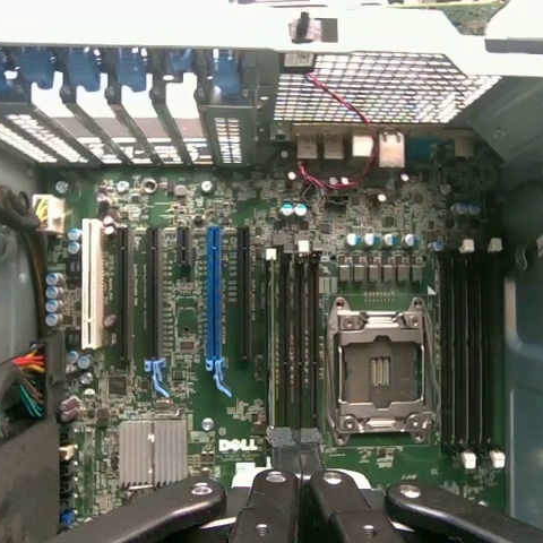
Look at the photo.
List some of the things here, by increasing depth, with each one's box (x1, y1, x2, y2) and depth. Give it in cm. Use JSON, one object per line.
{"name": "multicolored wire bundle", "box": [12, 351, 45, 419], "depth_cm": 27.2}
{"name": "green motherboard", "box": [40, 140, 506, 519], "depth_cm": 31.2}

